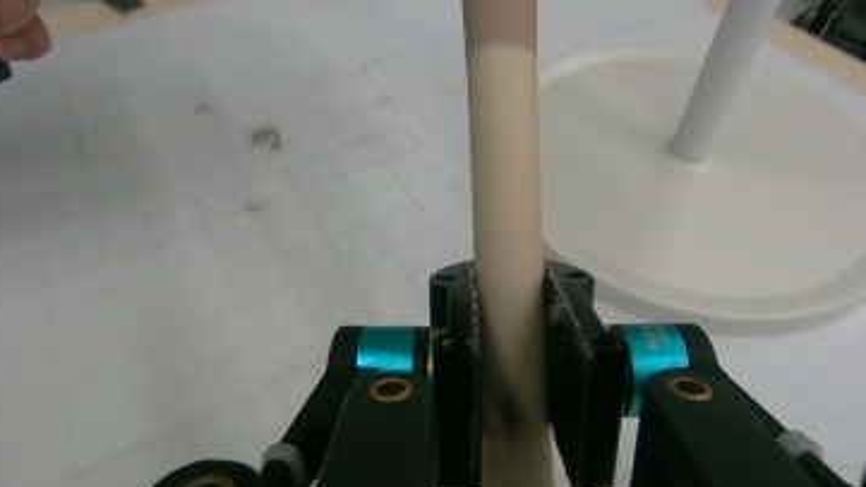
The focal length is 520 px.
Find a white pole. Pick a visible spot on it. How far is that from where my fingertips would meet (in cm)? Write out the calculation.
Where the fingertips would meet: pixel (494, 317), depth ≈ 11.2 cm
White pole: pixel (740, 25), depth ≈ 21.1 cm
Ahead = object depth − fingertip depth = 21.1 − 11.2 = 9.9 cm
Right of the fingertips ≈ 10.9 cm
Down from the fingertips ≈ -11.4 cm
Distance = √(ahead² + right² + down²) = √(9.9² + 10.9² + (-11.4)²) = 18.6 cm
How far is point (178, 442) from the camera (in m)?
0.190
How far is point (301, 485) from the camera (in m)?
0.065
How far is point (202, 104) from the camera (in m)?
0.315
